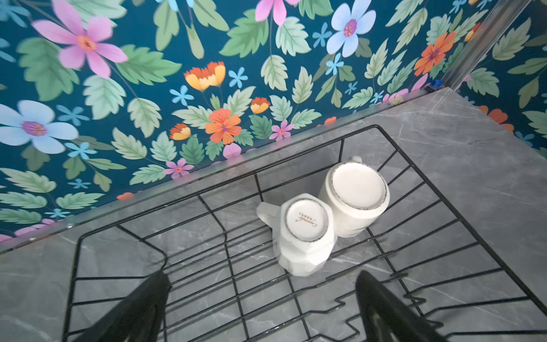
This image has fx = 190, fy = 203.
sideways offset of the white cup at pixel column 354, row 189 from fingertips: 4.7 in to the right.
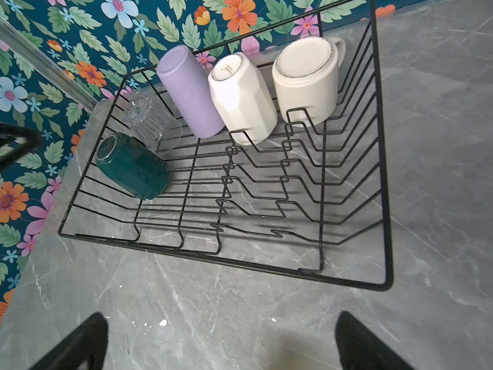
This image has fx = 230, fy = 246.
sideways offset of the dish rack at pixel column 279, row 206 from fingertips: 3.8 in to the right.
